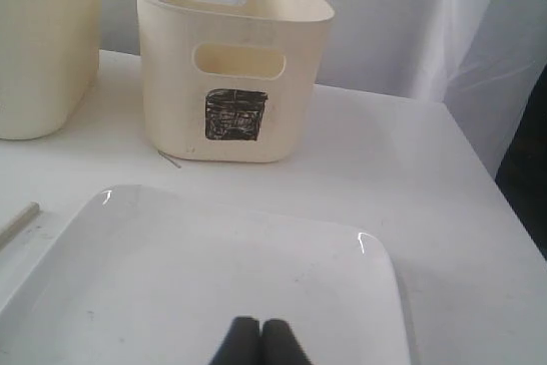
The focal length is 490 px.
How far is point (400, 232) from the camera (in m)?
0.443
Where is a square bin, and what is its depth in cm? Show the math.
Pixel: (233, 84)
Edges: (143, 81), (315, 81)
Apparent span = 315 - 143 = 172 px
Real span ~ 15.8 cm
Depth = focal length * real span / apparent span = 490 * 15.8 / 172 = 45.0 cm
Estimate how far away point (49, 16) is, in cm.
41.4
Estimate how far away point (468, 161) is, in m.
0.581
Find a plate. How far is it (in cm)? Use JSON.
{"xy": [193, 302], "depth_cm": 33.8}
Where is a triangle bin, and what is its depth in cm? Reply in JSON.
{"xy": [12, 70], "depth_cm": 42.9}
